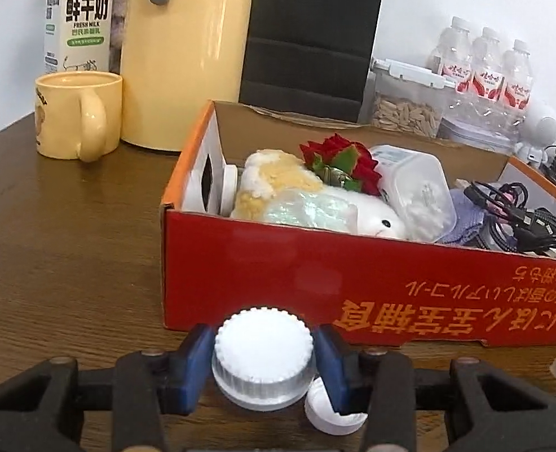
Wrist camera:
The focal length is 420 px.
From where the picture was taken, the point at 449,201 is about 294 millimeters away.
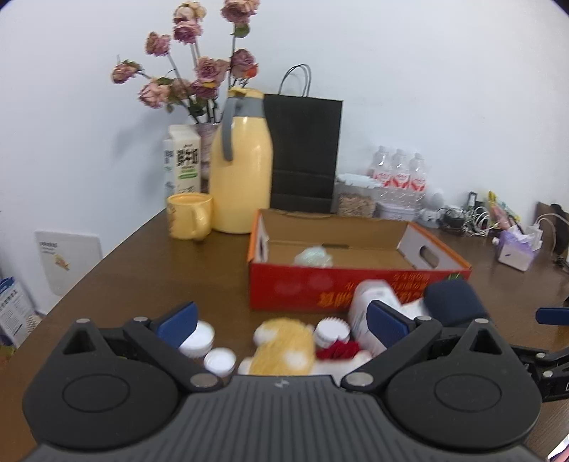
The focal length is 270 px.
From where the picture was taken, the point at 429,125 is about 731 millimeters away.
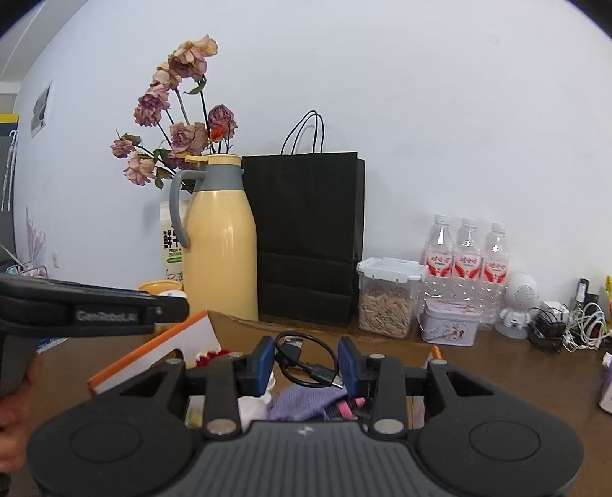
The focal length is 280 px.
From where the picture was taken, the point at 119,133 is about 802 millimeters away.
